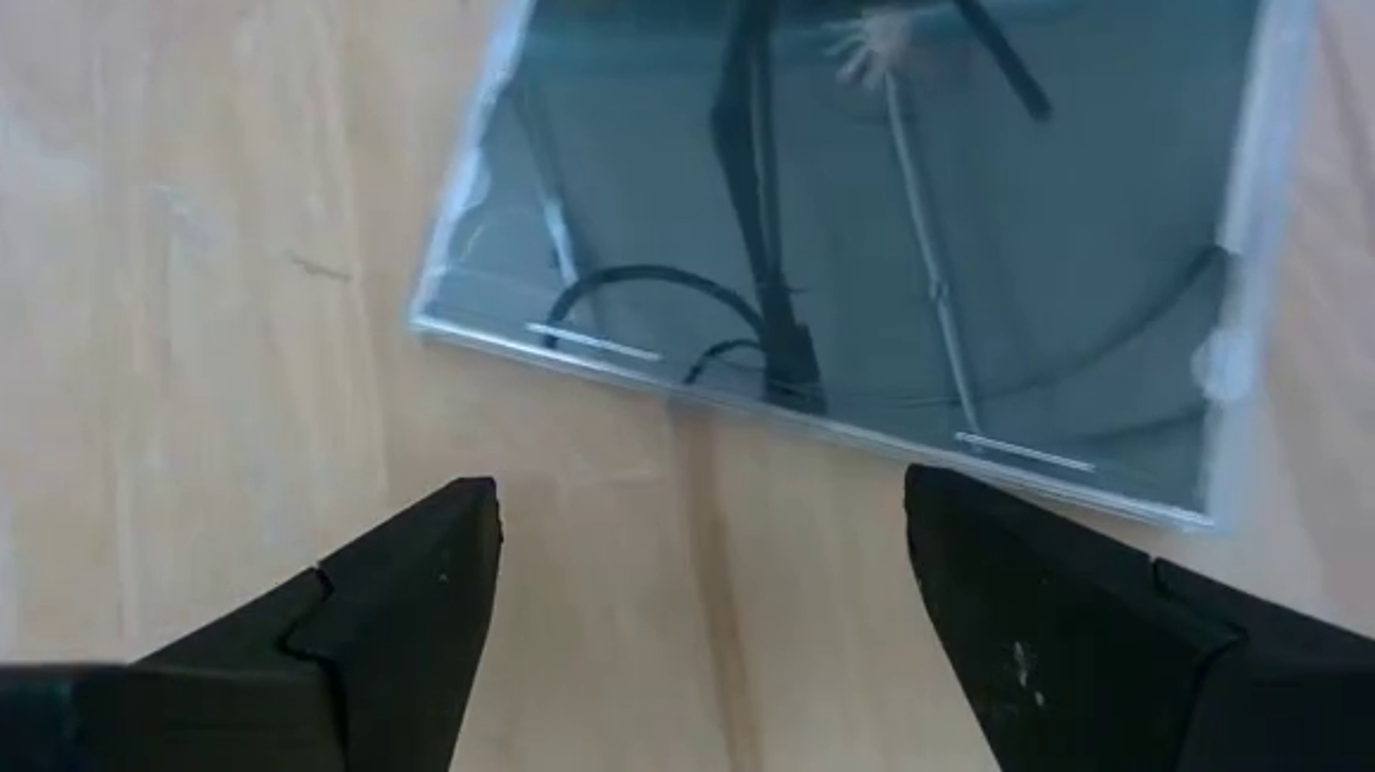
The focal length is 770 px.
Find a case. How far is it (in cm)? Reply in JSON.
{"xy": [882, 181], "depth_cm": 13.3}
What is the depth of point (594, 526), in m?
0.13
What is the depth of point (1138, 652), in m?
0.06
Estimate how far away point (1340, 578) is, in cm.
12.2
